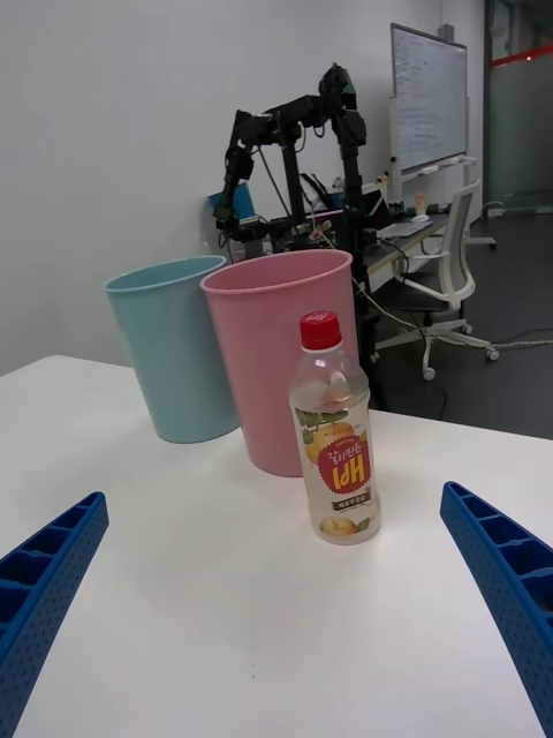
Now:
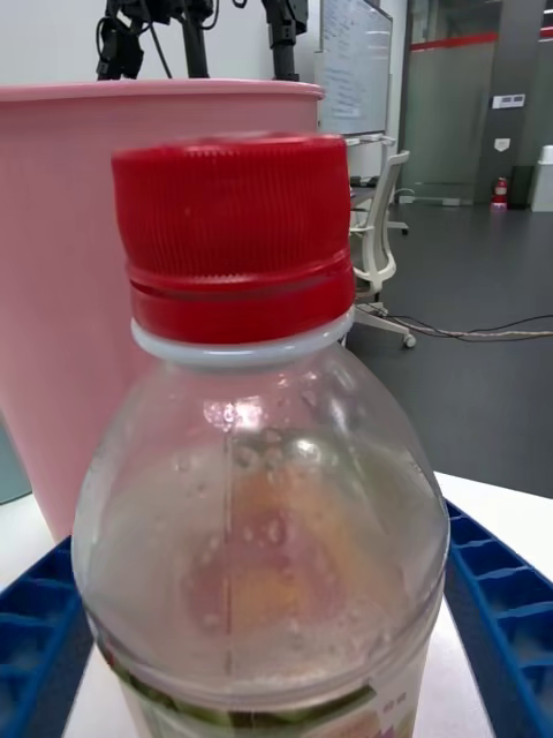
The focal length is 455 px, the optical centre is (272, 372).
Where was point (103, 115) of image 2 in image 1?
[282, 289]
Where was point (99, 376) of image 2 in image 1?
[277, 363]
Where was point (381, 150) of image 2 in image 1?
[463, 170]
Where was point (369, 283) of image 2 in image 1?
[447, 303]
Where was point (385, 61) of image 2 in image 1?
[461, 87]
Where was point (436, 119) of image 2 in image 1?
[522, 130]
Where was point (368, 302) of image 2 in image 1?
[450, 320]
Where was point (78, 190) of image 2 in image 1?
[274, 308]
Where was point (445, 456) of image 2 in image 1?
hidden
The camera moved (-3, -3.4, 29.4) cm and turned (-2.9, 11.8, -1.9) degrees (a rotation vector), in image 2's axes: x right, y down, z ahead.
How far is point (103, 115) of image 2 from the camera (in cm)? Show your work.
In image 1: (282, 289)
Lens distortion: small
With the camera's turn undone = (282, 289) rotated by (2.9, -11.8, 1.9) degrees = (190, 262)
Disparity in y = 262 - 115 = 147 px
Pixels from centre = 262 - 372 = -110 px
Depth = (focal length · move down - pixels from centre · move ahead) / disparity = (455 · (-3.4) - (-110) · 29.4) / 147 = (-1547 - (-3234)) / 147 = 1687 / 147 = 11.5 cm
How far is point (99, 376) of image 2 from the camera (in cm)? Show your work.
In image 1: (277, 363)
Lens distortion: small
With the camera's turn undone = (277, 363) rotated by (2.9, -11.8, 1.9) degrees = (183, 338)
Disparity in x = 183 - 99 = 84 px
Pixels from centre = 183 - 272 = -89 px
Depth = (focal length · move right - pixels from centre · move ahead) / disparity = (455 · (-3) - (-89) · 29.4) / 84 = (-1365 - (-2616.6)) / 84 = 1251.6 / 84 = 14.9 cm
